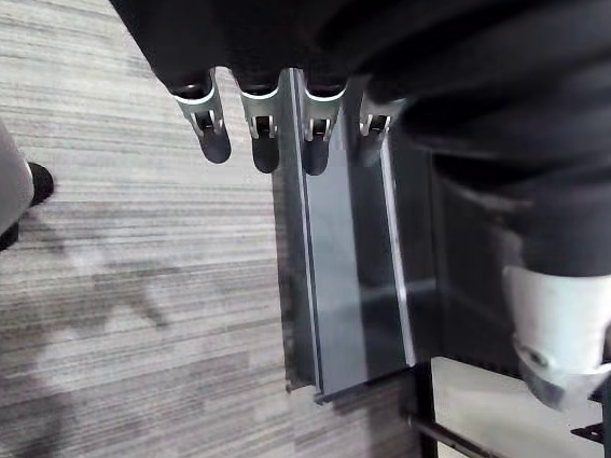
(1) So how far away from us is the surface at (200, 352) in this picture?
1: 0.58 m
2: 0.36 m
Solution: 1
(2) Distance of the surface at (310, 330) relative to the surface at (129, 380)?
1: 0.46 m
2: 0.31 m
Solution: 2
(3) farther from camera: the surface at (547, 366) than the surface at (221, 278)?
1: No
2: Yes
Solution: 1
(4) What is the direct line distance between the surface at (200, 352) and the surface at (547, 366)?
1: 1.23 m
2: 0.58 m
3: 2.58 m
Solution: 2
(5) Depth estimate for the surface at (560, 350), please.
1: 0.19 m
2: 0.42 m
3: 0.04 m
4: 0.09 m
Solution: 4
(6) dist the surface at (80, 175) to the surface at (560, 350)?
1: 0.63 m
2: 0.38 m
3: 1.03 m
Solution: 1
(7) Is distance camera to the surface at (310, 330) smaller than 0.26 m?
1: No
2: Yes
Solution: 1
